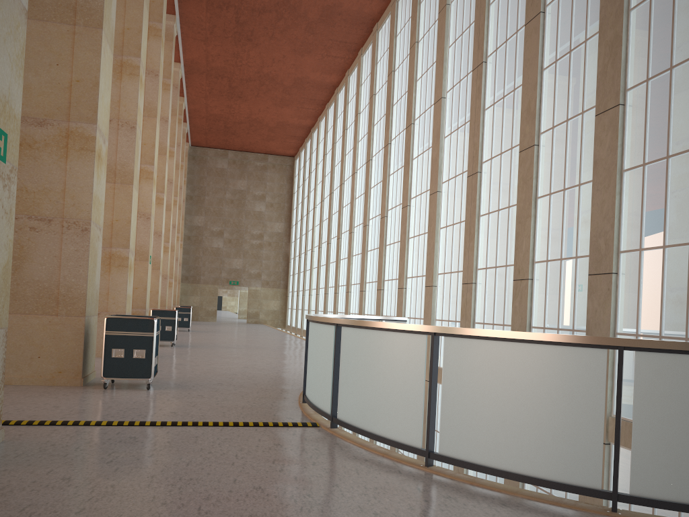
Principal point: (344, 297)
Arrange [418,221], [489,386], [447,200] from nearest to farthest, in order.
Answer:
1. [489,386]
2. [447,200]
3. [418,221]

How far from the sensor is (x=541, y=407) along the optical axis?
6.43 meters

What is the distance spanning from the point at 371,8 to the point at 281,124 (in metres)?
21.2

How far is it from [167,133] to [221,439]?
27300 mm

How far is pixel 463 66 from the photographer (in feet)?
67.8

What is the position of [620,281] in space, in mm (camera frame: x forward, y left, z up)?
(12234, -5661, 325)

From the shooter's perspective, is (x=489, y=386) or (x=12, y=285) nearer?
(x=489, y=386)

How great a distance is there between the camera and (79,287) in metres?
12.7

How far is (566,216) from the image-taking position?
14186mm

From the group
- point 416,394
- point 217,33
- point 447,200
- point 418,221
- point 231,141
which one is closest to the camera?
point 416,394

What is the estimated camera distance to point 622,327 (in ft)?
39.6

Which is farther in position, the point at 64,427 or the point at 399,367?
the point at 64,427

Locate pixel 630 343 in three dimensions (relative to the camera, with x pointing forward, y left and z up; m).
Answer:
(5.94, -2.86, -0.46)

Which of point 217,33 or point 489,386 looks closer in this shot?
point 489,386

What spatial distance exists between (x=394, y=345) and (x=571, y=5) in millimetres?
11176

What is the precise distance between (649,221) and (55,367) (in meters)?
12.4

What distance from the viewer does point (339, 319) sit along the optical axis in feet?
30.5

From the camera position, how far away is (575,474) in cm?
620

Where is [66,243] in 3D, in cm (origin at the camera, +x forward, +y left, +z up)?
(1261, 589, 115)

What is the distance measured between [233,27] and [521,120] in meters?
22.8

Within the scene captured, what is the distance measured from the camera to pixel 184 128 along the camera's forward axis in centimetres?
5149

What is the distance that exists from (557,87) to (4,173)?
1272 centimetres

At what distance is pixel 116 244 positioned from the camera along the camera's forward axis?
19065 mm
